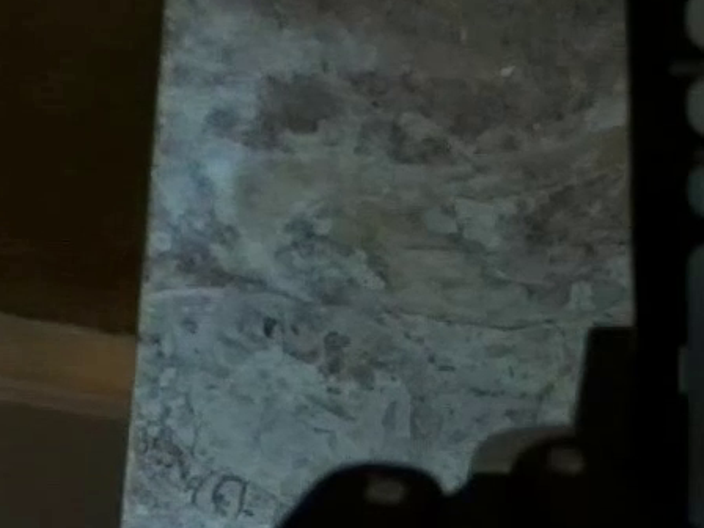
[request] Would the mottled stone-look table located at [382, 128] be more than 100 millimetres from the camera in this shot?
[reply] Yes
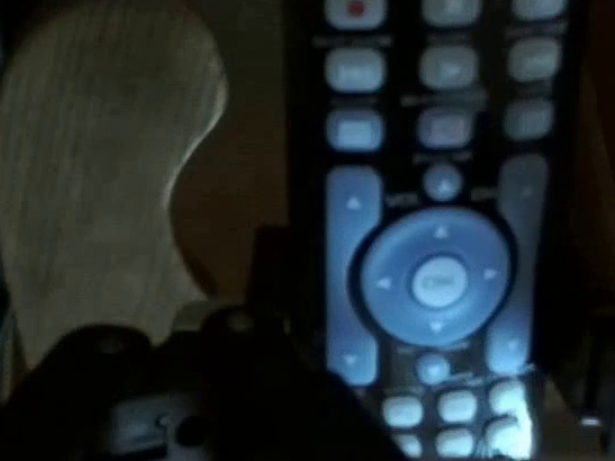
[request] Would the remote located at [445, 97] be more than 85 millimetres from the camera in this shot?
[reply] Yes
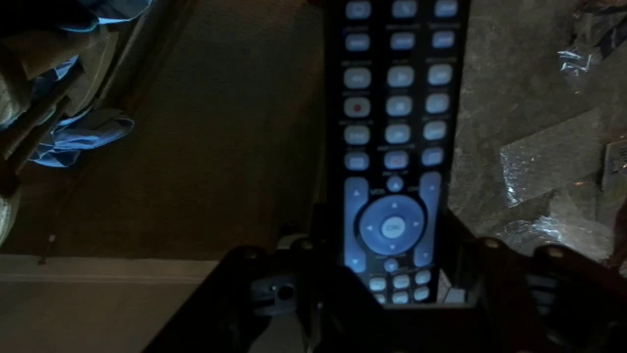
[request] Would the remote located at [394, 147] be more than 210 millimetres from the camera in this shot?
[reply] No
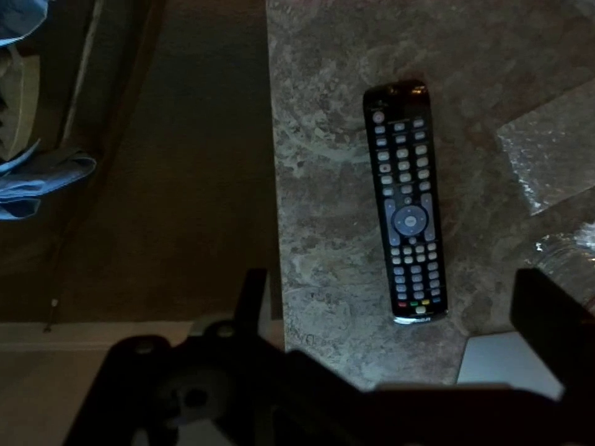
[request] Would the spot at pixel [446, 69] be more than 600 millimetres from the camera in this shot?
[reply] No
